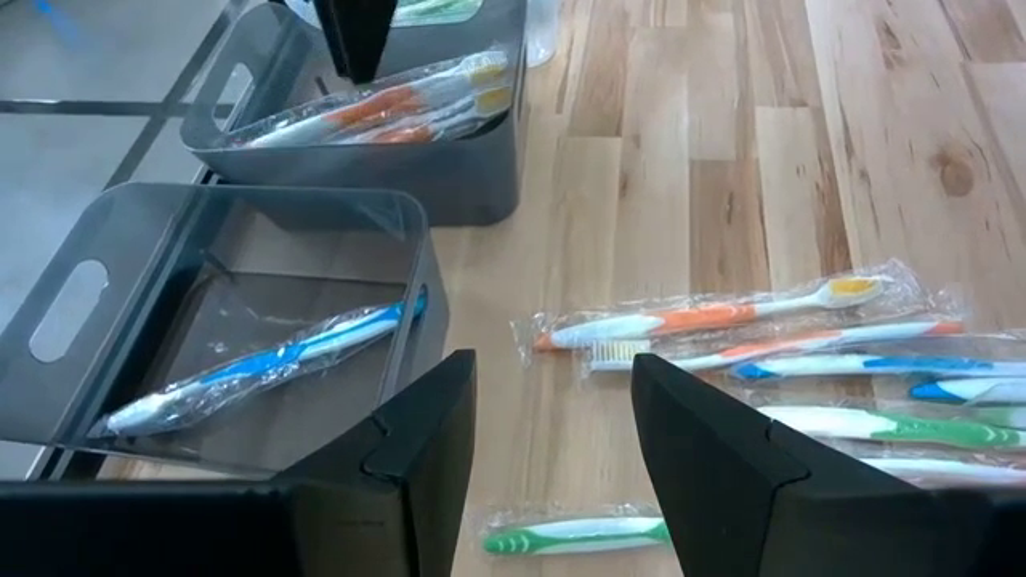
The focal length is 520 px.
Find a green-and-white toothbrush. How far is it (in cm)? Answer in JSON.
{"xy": [606, 534], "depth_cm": 23.6}
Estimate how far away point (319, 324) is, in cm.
30.5
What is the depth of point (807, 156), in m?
0.330
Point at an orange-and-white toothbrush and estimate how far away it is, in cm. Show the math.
Pixel: (850, 290)
Endpoints: (534, 344), (883, 286)
Span in the image = √((883 - 534)² + (344 - 286)²) = 354 px
Physical span ≈ 19.1 cm
Depth = focal length · physical span / span in the image = 520 · 19.1 / 354 = 28.1 cm
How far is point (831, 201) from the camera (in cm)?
31.0
